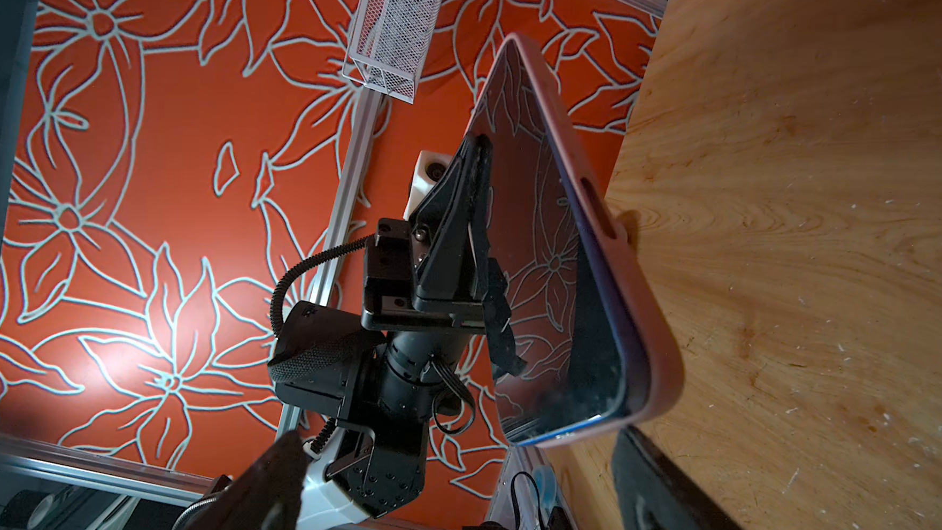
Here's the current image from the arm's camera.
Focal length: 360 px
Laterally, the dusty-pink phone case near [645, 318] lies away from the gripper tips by 44 millimeters right.
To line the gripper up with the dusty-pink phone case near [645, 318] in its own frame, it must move 33 millimeters up.
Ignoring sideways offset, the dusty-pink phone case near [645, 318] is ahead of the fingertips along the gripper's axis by 9 millimeters.
